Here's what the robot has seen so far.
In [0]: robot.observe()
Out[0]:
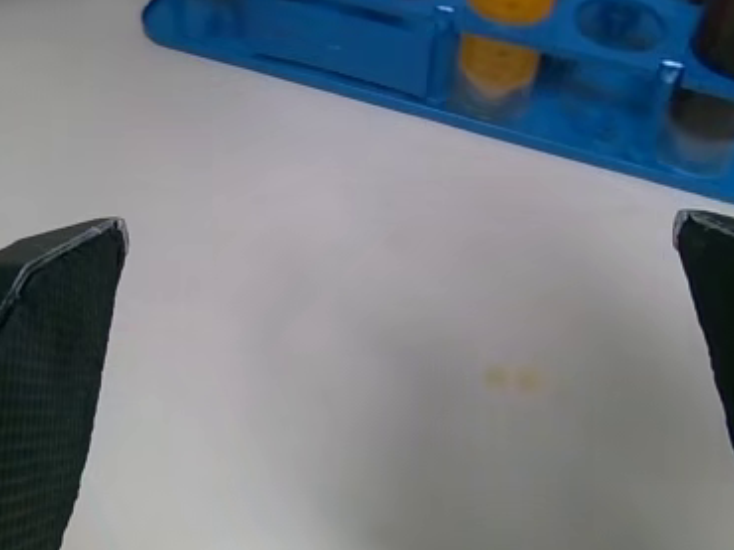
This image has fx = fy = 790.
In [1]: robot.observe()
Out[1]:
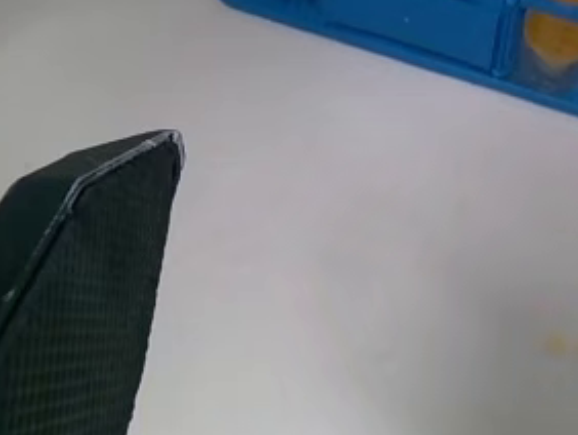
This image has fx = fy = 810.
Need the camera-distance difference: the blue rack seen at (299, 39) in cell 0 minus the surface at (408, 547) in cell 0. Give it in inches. 3.1 inches.
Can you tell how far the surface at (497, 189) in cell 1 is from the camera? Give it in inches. 10.7 inches.
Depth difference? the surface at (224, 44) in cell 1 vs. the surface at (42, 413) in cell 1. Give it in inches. 9.8 inches.
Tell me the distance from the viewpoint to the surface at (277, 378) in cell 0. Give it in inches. 8.9 inches.
